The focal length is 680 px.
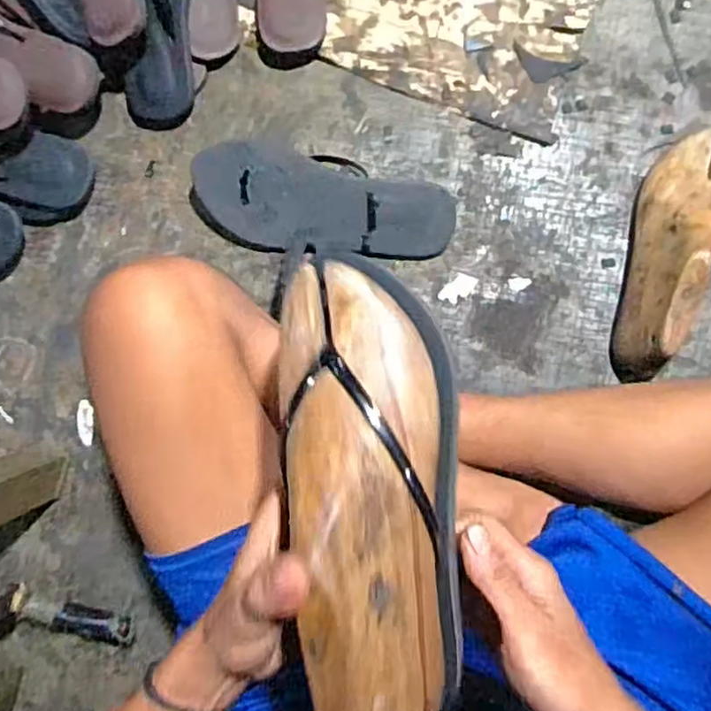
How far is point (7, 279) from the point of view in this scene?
0.736 meters

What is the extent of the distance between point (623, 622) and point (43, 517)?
1.889 feet

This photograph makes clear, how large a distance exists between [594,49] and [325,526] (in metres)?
0.594

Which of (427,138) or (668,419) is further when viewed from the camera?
(427,138)

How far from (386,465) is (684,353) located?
0.443m

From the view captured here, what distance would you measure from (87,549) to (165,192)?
38.4cm

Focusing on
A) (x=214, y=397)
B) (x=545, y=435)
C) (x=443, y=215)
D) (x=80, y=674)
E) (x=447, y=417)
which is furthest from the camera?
(x=80, y=674)

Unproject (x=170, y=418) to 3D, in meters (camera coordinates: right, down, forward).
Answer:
(-0.123, 0.042, 0.457)

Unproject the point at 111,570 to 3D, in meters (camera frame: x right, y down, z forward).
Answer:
(-0.251, 0.221, 0.715)

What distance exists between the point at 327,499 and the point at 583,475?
0.283 meters

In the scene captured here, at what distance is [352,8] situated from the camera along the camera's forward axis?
0.698 meters

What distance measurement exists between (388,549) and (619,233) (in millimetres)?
467

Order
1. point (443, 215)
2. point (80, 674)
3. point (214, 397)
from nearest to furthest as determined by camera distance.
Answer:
1. point (214, 397)
2. point (443, 215)
3. point (80, 674)

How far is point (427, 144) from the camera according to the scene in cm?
69.1

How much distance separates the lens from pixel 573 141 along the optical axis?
0.678 m

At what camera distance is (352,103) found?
2.304 ft

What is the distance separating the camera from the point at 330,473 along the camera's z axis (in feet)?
1.062

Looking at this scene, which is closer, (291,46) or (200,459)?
(200,459)

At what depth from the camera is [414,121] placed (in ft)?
2.271

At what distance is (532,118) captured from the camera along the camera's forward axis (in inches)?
26.78

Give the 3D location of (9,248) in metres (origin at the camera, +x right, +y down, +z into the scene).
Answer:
(-0.369, -0.115, 0.725)

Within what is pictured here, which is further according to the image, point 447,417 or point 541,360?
point 541,360

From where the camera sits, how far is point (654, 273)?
0.612 meters
